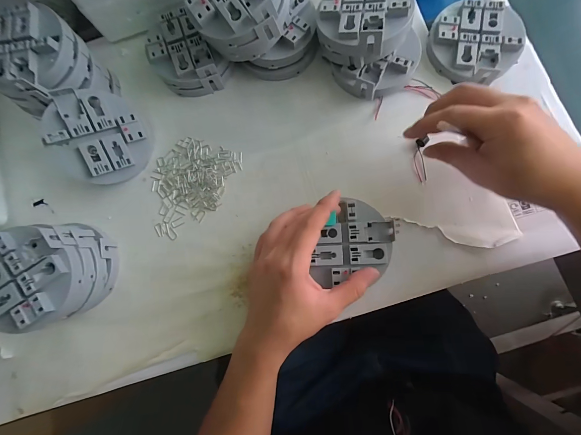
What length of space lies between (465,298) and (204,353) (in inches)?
40.31

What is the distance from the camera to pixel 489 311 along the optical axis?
1.00m

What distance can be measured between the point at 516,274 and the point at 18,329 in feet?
4.17

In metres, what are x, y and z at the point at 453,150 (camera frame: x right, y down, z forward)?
(0.157, -0.065, 0.279)

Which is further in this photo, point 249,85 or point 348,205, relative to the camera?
point 249,85

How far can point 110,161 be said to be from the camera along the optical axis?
1.111 ft

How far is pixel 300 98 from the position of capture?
1.202 feet

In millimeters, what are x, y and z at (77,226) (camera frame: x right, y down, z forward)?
(-247, 11, 338)

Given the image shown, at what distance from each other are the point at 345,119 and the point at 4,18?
0.39 meters

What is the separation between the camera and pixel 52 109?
32.0cm

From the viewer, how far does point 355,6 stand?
31.6 centimetres

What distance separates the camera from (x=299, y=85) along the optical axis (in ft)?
1.21

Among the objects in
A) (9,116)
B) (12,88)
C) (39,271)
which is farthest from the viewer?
(9,116)

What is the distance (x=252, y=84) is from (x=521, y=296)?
1.13 m

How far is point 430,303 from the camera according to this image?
43.4cm

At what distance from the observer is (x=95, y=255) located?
31.7cm

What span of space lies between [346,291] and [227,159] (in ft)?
0.69

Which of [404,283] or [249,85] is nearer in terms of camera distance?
[404,283]

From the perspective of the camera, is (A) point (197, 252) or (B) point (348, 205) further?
(A) point (197, 252)

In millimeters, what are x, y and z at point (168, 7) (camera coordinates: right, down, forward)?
(-150, -259, 367)

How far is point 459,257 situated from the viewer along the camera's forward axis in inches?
12.11

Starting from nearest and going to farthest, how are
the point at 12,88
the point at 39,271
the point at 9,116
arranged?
1. the point at 39,271
2. the point at 12,88
3. the point at 9,116

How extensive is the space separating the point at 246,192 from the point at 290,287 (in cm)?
14.5
